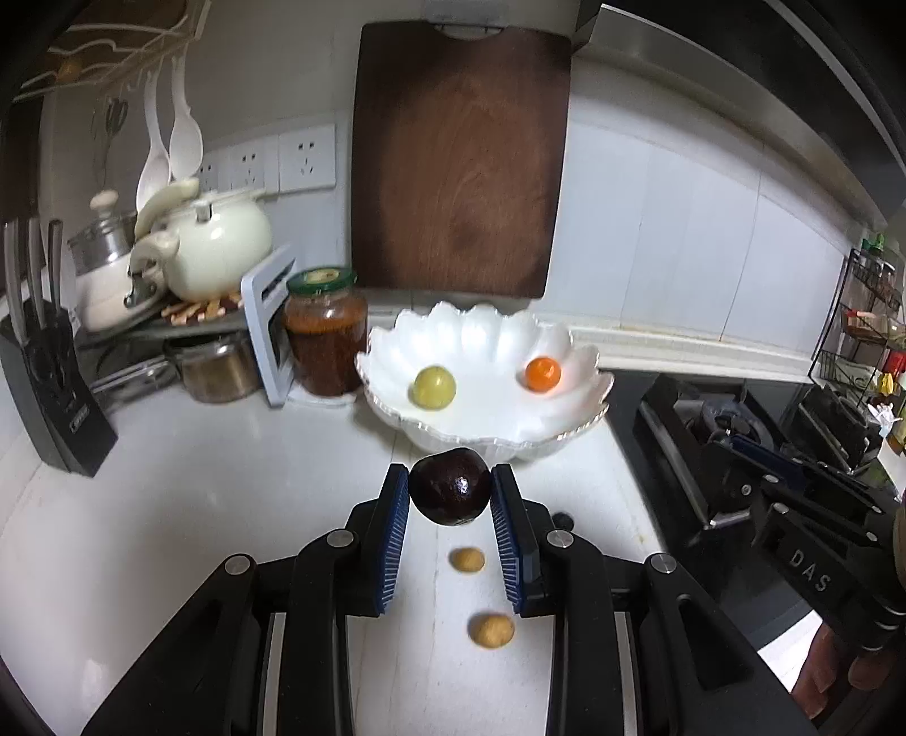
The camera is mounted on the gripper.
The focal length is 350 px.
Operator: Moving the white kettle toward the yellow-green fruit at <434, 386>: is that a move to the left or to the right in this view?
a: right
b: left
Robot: a
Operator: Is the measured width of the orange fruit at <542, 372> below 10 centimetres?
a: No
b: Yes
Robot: b
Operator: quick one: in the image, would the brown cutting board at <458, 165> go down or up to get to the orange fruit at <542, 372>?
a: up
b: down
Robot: b
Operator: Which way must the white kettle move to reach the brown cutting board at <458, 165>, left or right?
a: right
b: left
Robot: a
